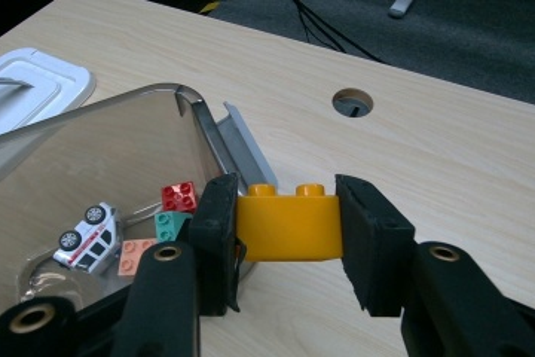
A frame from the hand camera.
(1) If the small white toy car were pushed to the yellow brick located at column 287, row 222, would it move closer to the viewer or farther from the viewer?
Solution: Closer
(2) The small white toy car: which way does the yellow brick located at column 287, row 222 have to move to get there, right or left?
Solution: Left
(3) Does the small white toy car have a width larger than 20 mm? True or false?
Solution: True
